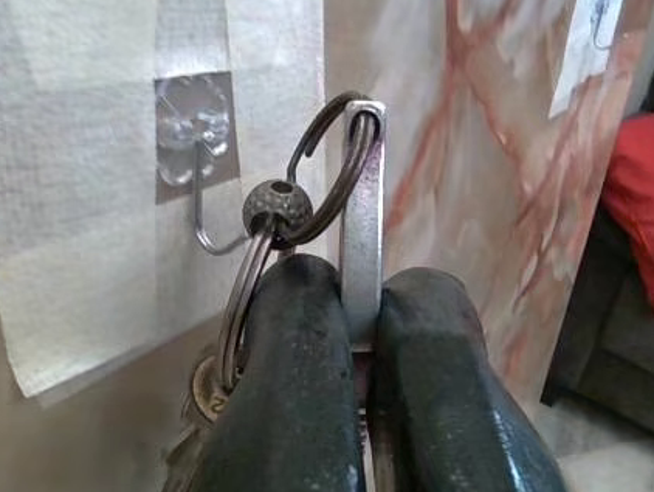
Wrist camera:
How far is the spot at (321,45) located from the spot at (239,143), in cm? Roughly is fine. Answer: Estimated: 4 centimetres.
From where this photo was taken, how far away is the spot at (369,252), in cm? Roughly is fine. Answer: Roughly 9 centimetres.
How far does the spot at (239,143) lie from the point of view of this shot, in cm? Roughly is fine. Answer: Looks like 15 centimetres.
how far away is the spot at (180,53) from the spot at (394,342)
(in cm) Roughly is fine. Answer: My estimate is 8 centimetres.
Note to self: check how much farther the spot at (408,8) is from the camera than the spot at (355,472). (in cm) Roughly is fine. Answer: It's 14 centimetres deeper.
